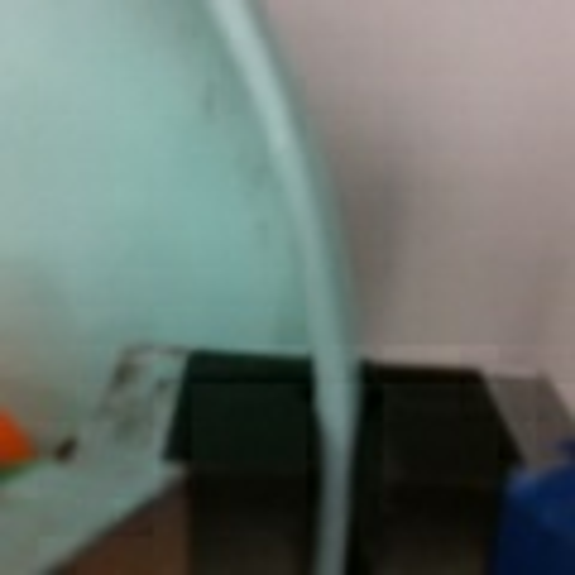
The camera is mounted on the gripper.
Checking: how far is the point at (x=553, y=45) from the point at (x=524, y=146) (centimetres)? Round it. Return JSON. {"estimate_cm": 3}
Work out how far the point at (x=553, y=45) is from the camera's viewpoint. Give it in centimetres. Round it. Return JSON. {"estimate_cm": 20}
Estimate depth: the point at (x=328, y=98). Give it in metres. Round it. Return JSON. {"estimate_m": 0.21}
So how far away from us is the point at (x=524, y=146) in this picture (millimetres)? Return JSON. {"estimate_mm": 202}
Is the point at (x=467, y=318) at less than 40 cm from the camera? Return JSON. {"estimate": true}
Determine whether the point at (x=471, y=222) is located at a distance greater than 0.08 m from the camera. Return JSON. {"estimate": true}
